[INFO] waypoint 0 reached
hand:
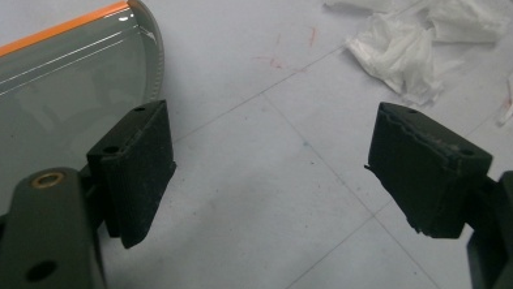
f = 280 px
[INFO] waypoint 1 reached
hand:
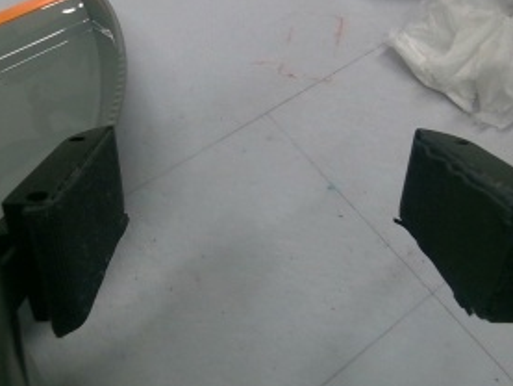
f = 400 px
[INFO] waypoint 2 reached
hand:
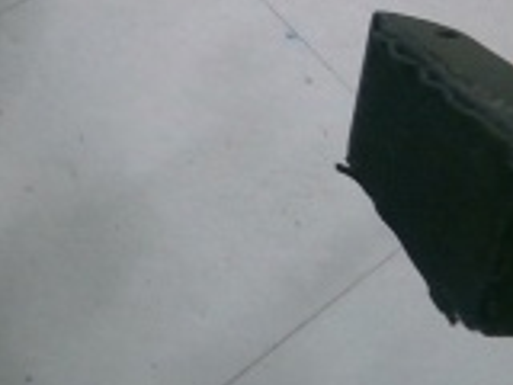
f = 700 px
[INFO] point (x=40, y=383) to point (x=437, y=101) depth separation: 3.0 centimetres
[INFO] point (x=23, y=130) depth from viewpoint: 14.0 centimetres
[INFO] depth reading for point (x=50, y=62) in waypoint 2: 14.7 centimetres
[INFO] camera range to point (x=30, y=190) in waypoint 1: 7.4 centimetres
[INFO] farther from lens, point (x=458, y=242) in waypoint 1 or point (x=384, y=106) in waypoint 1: point (x=384, y=106) in waypoint 1
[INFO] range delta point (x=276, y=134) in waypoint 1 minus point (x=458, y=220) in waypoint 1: 7.8 centimetres
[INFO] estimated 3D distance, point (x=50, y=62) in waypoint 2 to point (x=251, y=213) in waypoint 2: 5.5 centimetres
